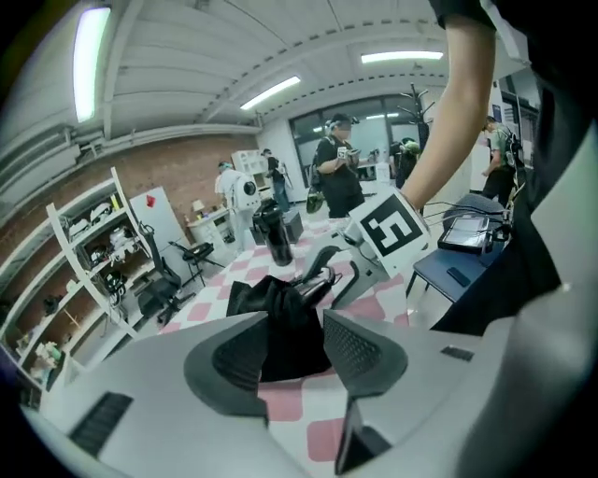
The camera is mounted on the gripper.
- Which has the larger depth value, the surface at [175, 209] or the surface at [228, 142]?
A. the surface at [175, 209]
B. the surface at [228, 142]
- B.
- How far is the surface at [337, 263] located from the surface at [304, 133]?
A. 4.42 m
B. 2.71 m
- A.
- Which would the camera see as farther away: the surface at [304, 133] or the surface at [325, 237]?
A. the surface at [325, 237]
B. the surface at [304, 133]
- B.
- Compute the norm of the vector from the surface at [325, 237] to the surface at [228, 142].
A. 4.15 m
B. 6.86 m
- A.
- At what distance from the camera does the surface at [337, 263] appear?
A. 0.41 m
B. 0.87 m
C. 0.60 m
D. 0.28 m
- A.
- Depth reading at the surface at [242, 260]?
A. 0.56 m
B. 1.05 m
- A.
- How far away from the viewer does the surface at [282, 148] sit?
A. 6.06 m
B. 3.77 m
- B.
